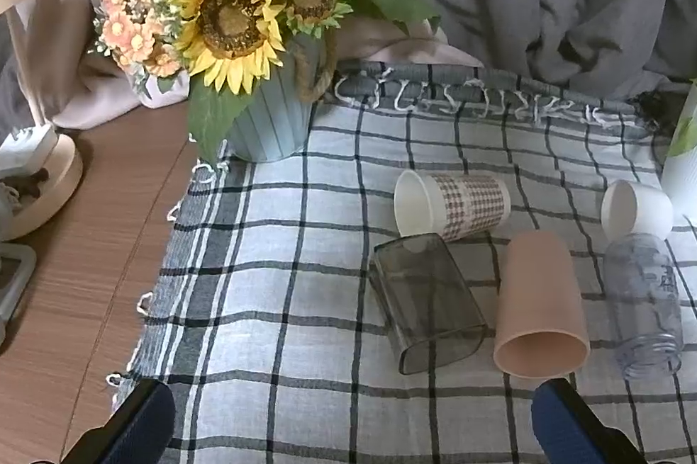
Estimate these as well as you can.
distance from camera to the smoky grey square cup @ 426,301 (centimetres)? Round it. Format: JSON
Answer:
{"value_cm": 30}
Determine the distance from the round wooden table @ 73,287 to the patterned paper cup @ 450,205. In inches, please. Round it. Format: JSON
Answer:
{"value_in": 15}
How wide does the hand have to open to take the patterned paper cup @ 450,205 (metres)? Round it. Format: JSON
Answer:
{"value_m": 0.06}
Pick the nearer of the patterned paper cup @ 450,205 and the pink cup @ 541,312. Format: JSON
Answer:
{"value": "pink cup"}
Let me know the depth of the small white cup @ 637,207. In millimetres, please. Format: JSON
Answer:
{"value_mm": 359}
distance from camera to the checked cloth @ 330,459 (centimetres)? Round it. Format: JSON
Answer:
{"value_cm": 28}
